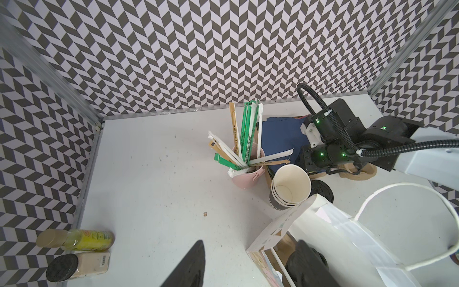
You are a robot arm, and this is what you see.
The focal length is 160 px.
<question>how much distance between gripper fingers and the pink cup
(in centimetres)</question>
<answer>35.9 centimeters</answer>
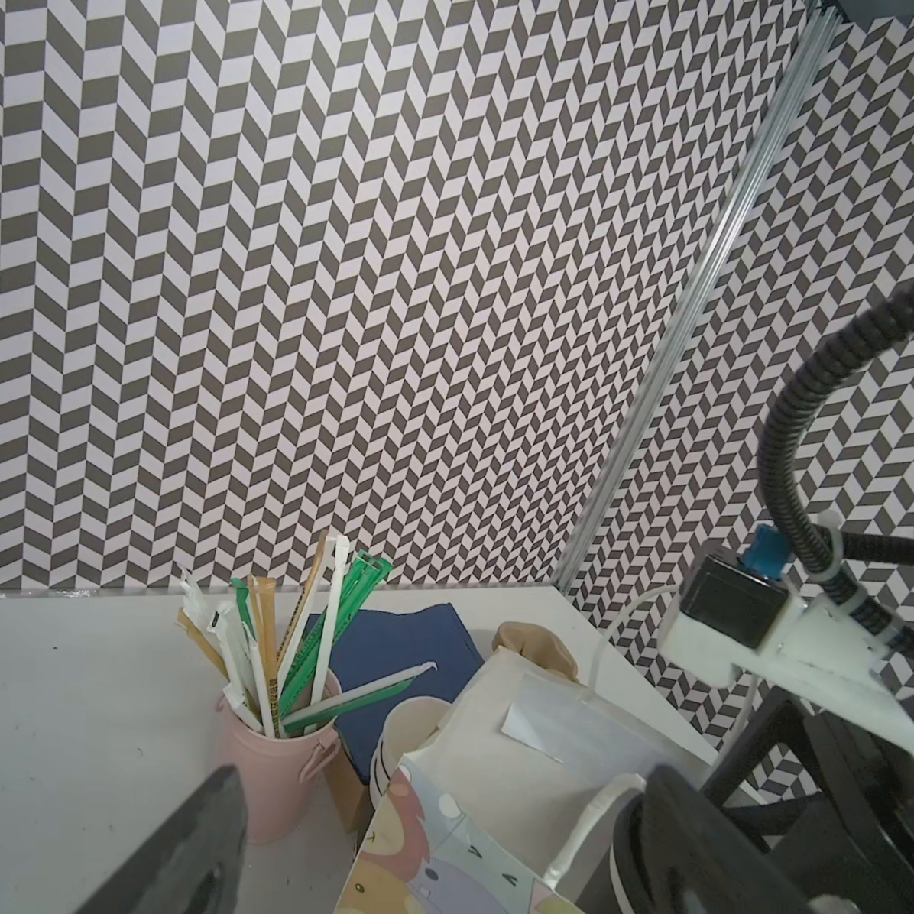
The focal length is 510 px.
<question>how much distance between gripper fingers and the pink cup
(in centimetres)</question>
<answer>35.4 centimeters</answer>
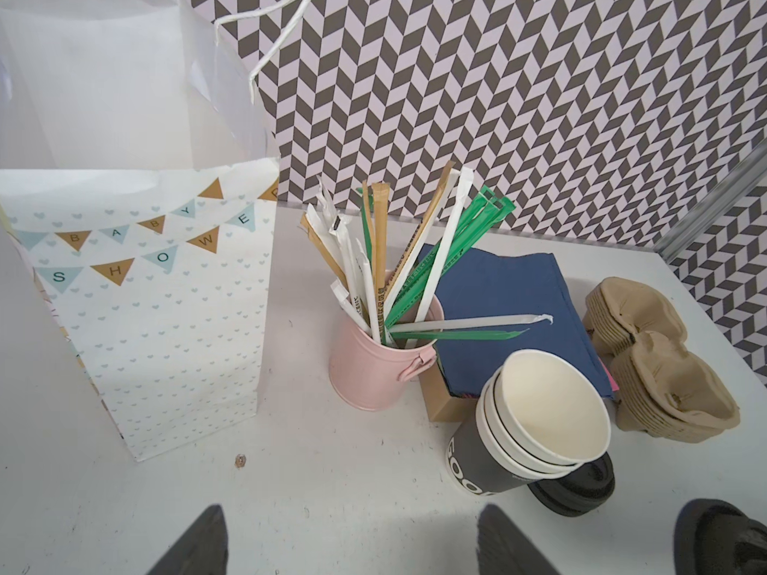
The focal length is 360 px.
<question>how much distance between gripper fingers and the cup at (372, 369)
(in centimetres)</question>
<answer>25.3 centimeters</answer>
